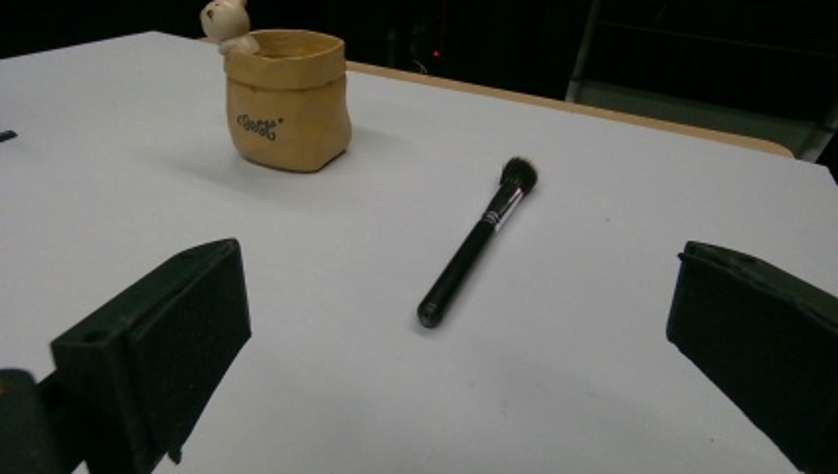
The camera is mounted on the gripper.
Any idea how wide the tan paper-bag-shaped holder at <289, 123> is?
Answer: The tan paper-bag-shaped holder at <289, 123> is approximately 76mm in width.
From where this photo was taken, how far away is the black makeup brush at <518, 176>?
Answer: The camera depth at the black makeup brush at <518, 176> is 267mm.
